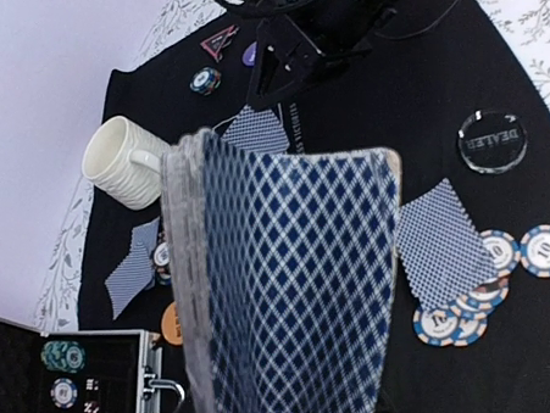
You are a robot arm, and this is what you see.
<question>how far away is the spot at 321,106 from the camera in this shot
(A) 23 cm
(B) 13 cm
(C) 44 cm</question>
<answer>C</answer>
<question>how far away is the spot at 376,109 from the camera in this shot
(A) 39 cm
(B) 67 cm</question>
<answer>A</answer>
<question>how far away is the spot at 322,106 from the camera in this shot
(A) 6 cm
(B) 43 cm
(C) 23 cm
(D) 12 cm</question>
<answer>B</answer>
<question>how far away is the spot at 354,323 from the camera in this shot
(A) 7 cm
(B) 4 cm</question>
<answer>A</answer>
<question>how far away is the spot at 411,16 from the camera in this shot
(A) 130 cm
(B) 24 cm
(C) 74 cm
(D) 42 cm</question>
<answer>D</answer>
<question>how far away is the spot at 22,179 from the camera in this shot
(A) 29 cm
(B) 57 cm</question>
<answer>B</answer>
